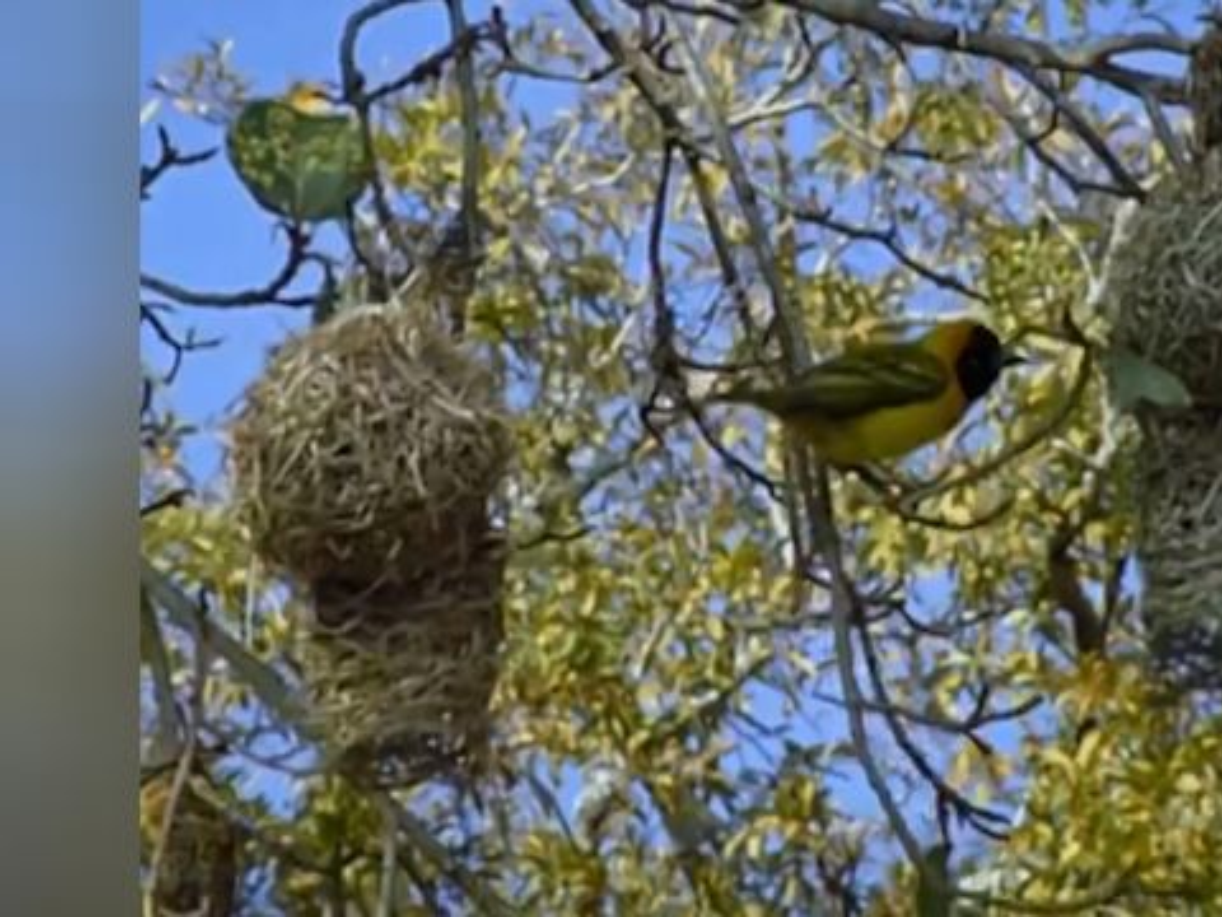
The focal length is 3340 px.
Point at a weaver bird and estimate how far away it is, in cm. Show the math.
Location: (887, 393)
Edges: (711, 401), (1024, 360)
Size in pixels = √((1024 − 711)² + (401 − 360)²) = 316 px
Actual size ≈ 14.2 cm
Depth = focal length × actual size ÷ size in pixels = 3340 × 14.2 ÷ 316 = 150.1 cm
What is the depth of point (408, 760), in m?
1.527
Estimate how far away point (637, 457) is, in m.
1.524
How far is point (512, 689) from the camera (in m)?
1.525
